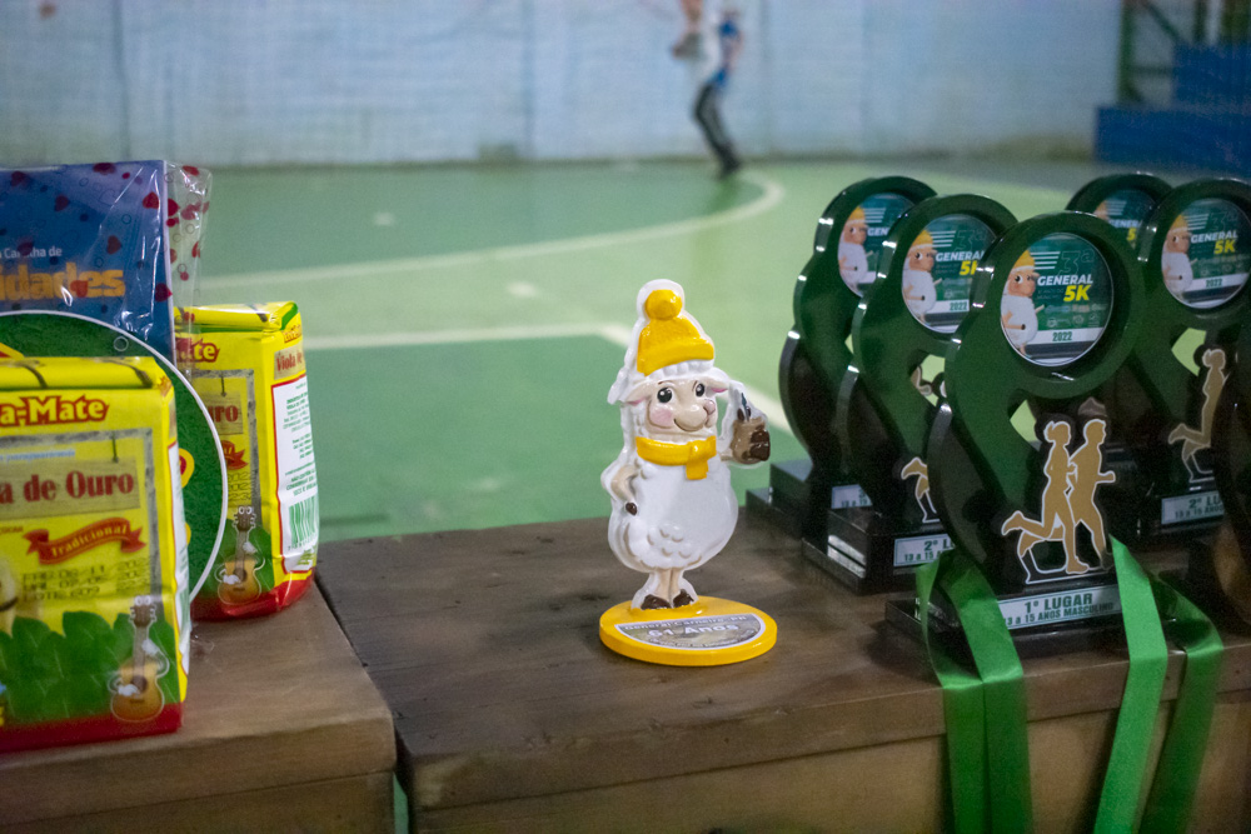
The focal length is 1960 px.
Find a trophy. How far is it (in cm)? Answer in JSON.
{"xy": [1037, 425], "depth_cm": 116.3}
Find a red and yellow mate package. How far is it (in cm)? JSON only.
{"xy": [257, 453], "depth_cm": 115.3}
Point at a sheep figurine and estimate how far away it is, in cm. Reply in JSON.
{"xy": [676, 450], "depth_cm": 113.8}
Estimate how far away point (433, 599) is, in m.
1.241
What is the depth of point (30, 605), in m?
1.011
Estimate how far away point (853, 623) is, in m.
1.202
